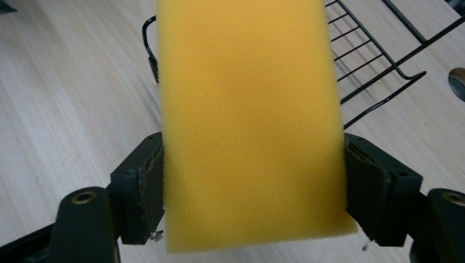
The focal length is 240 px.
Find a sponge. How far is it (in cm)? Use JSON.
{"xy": [247, 115], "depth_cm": 8.6}
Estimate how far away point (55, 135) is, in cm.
19.2
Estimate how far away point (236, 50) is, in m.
0.09
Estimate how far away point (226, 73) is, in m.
0.09
